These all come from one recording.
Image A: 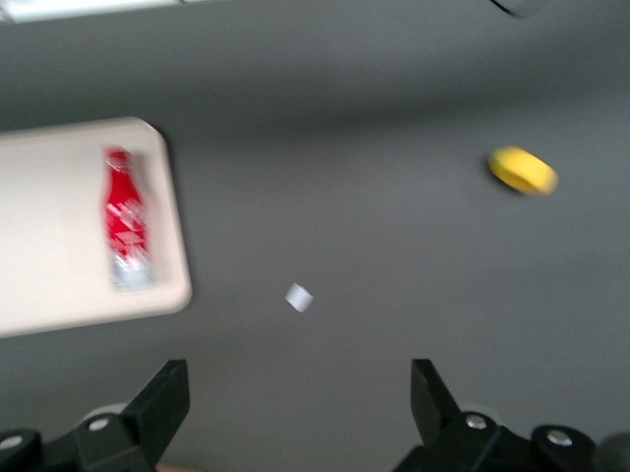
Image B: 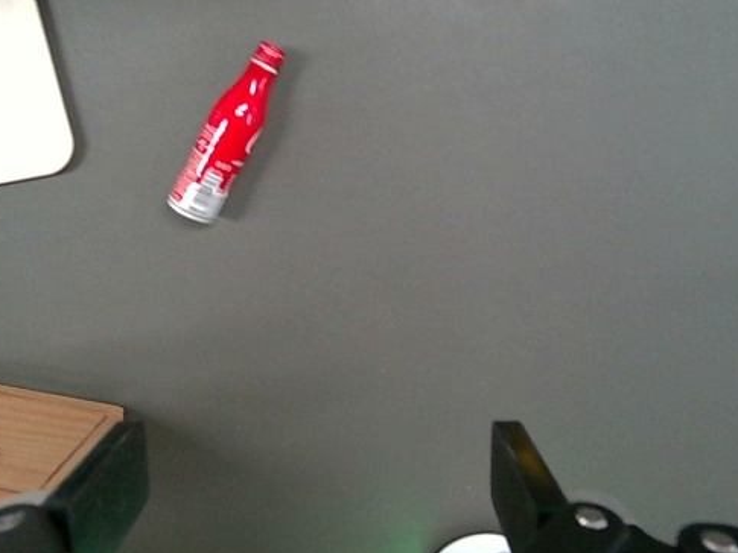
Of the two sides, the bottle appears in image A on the left.
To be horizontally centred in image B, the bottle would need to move right.
